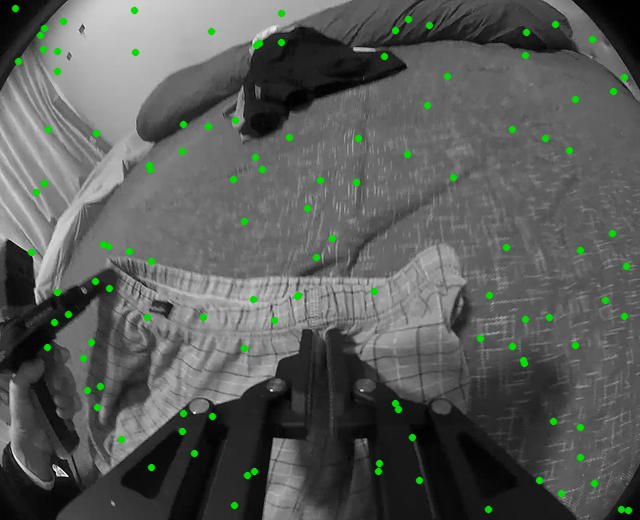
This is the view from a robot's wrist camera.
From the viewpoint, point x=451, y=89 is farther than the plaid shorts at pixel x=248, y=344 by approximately 3.6 in.
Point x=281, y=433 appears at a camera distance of 2.6 in.
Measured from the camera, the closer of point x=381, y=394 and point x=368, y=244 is point x=381, y=394.
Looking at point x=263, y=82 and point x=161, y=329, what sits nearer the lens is point x=161, y=329.
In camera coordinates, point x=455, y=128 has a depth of 7.5 in.
